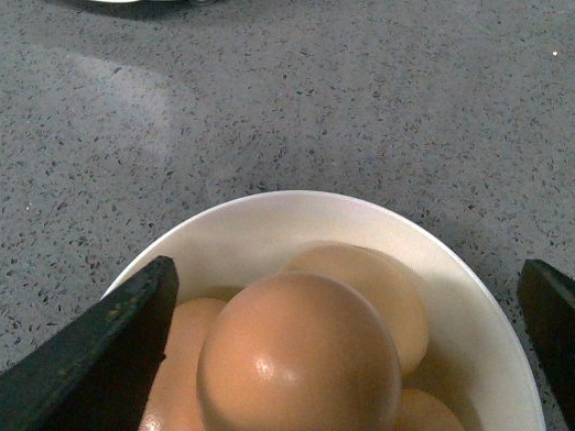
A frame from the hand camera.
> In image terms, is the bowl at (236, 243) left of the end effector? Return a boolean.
True
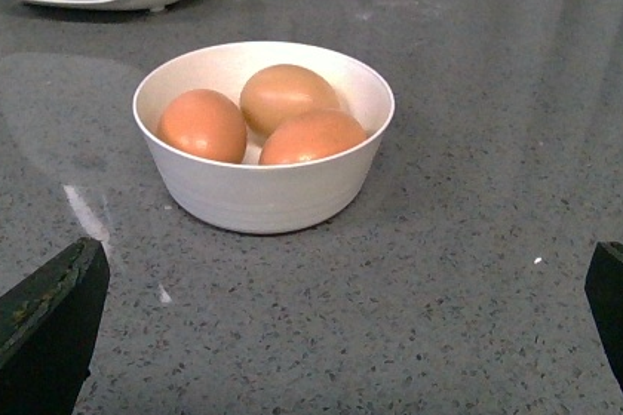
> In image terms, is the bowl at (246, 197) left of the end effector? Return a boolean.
True
